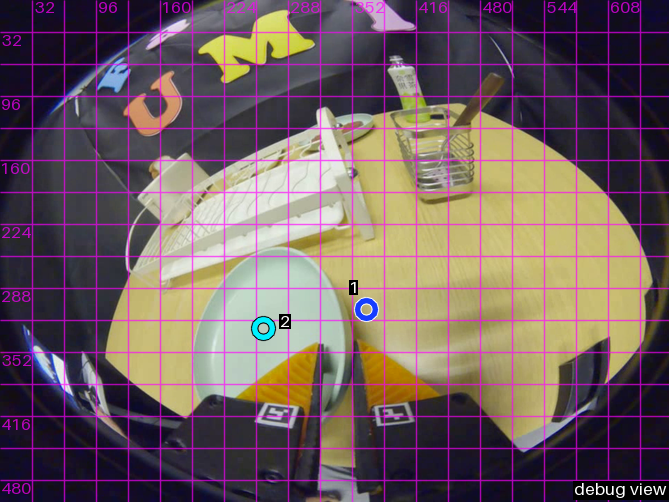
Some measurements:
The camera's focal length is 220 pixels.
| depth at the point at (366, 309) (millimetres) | 171 |
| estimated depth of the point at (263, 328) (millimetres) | 187 |
